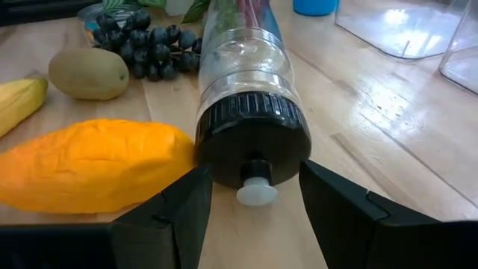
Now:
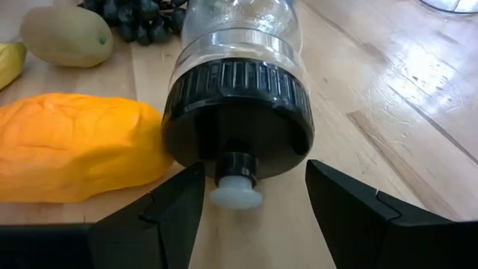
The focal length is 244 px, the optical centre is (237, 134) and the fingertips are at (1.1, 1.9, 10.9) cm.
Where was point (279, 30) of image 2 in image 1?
[277, 69]
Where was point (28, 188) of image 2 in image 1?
[83, 196]
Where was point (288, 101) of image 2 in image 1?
[292, 120]
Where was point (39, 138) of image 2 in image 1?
[100, 153]
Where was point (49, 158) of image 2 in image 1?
[108, 168]
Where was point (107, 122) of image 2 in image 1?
[152, 141]
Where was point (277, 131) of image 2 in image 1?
[285, 142]
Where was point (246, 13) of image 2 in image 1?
[251, 58]
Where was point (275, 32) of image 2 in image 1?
[274, 71]
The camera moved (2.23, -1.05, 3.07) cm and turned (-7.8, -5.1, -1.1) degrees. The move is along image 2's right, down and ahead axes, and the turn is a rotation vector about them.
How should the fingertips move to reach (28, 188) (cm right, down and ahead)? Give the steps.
Same point in image 1: (83, 196)
Lens distortion: small
Corrected for the turn = (83, 196) rotated by (7.8, 5.1, 1.1) degrees = (114, 157)
Disparity in x = 114 - 28 = 86 px
Pixels from centre = 114 - 237 = -123 px
Depth = (focal length * move right - pixels from centre * move ahead) / disparity = (244 * 2.23 - (-123) * 3.07) / 86 = (544.12 - (-377.61)) / 86 = 921.73 / 86 = 10.7 cm
Right of the camera = (x - centre x) * depth / focal length = (28 - 237) * 10.7 / 244 = -9.2 cm
Down from the camera = (y - centre y) * depth / focal length = (188 - 134) * 10.7 / 244 = 2.4 cm
Offset = (right, down, depth) - fingertips = (-9.2, 2.4, 10.7) - (1.1, 1.9, 10.9) = (-10.3, 0.5, -0.2) cm
Between the fingers? no
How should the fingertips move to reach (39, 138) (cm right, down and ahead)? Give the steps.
Same point in image 1: (100, 153)
Lens distortion: small
Corrected for the turn = (100, 153) rotated by (7.8, 5.1, 1.1) degrees = (127, 117)
Disparity in x = 127 - 39 = 88 px
Pixels from centre = 127 - 237 = -110 px
Depth = (focal length * move right - pixels from centre * move ahead) / disparity = (244 * 2.23 - (-110) * 3.07) / 88 = (544.12 - (-337.7)) / 88 = 881.82 / 88 = 10.0 cm
Right of the camera = (x - centre x) * depth / focal length = (39 - 237) * 10.0 / 244 = -8.1 cm
Down from the camera = (y - centre y) * depth / focal length = (138 - 134) * 10.0 / 244 = 0.2 cm
Offset = (right, down, depth) - fingertips = (-8.1, 0.2, 10.0) - (1.1, 1.9, 10.9) = (-9.2, -1.7, -0.9) cm
Between the fingers? no
